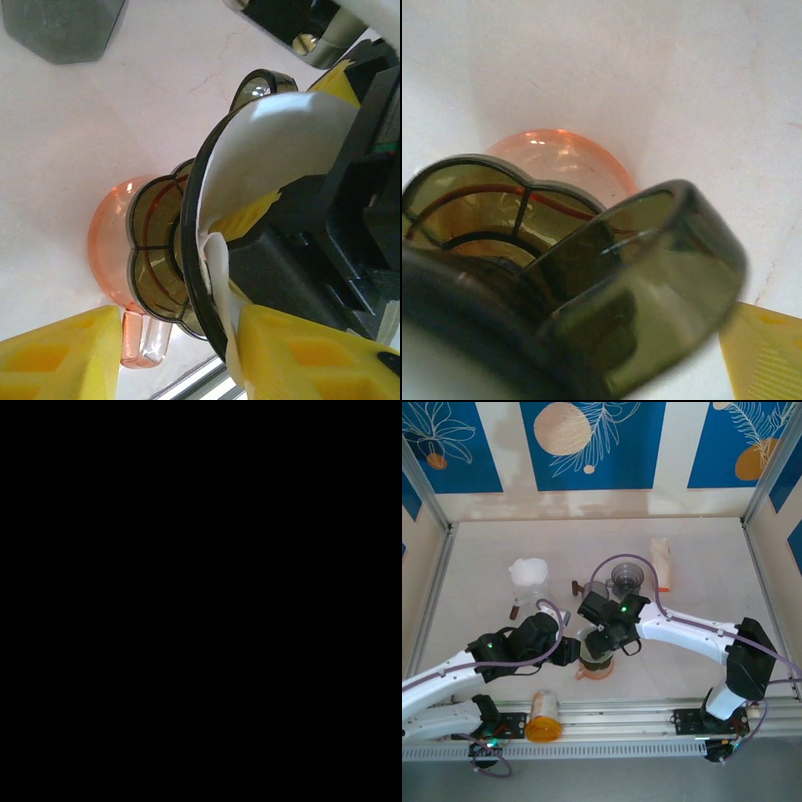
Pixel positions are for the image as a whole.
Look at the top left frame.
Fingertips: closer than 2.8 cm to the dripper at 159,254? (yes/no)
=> No.
